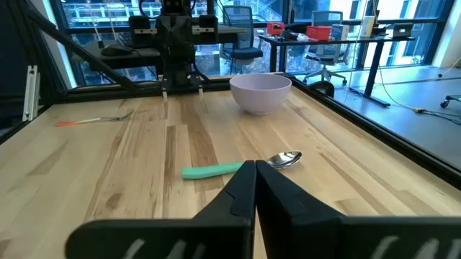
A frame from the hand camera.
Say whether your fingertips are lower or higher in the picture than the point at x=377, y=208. Higher
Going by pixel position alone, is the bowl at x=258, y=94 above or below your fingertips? Above
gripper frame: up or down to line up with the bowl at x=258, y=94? Down
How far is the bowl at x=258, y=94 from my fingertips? 42cm
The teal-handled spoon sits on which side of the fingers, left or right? Right
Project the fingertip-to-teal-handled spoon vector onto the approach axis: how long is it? 24cm
